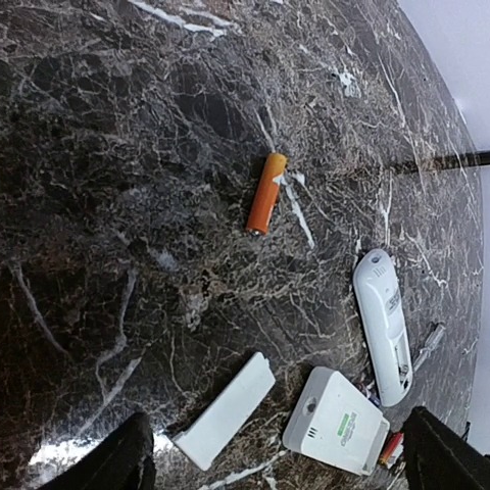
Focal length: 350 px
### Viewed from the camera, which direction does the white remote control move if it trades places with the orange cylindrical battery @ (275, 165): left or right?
Left

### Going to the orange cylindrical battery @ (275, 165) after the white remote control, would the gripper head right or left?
Left

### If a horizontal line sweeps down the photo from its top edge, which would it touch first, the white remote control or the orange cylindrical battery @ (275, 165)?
The orange cylindrical battery

